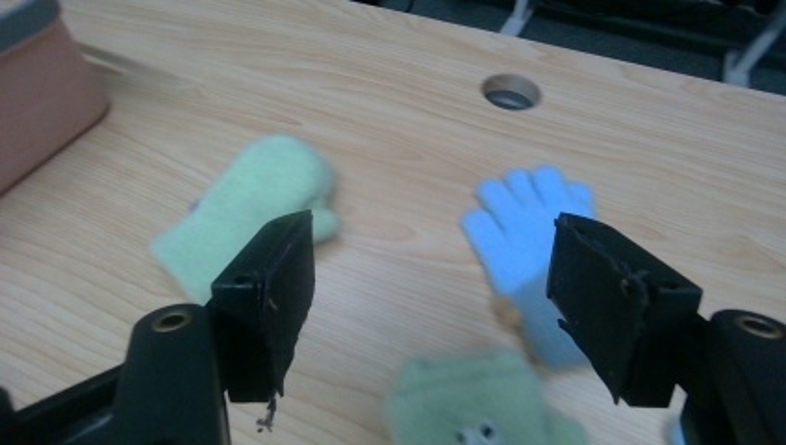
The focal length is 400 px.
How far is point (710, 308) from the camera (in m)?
0.22
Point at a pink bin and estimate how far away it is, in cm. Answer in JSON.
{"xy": [41, 91], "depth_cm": 26.1}
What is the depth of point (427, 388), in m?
0.17
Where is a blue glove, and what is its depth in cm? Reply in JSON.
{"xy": [532, 223], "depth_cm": 24.3}
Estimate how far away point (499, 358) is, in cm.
18.2
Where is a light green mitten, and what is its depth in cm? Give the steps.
Position in the image: (251, 210)
Endpoints: (159, 258), (332, 169)
Span in the image = √((332 − 159)² + (258 − 169)²) = 195 px
Real span ≈ 11.0 cm
Depth = focal length × real span / span in the image = 400 × 11.0 / 195 = 22.6 cm
